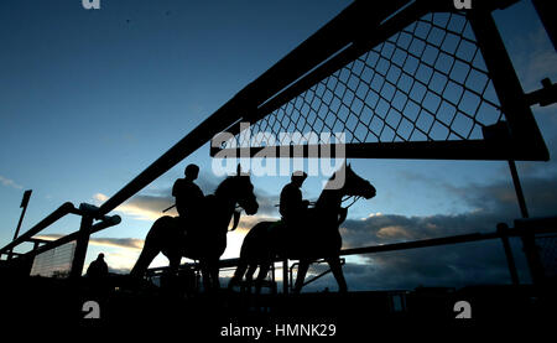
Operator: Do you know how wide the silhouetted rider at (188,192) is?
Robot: About 0.46m
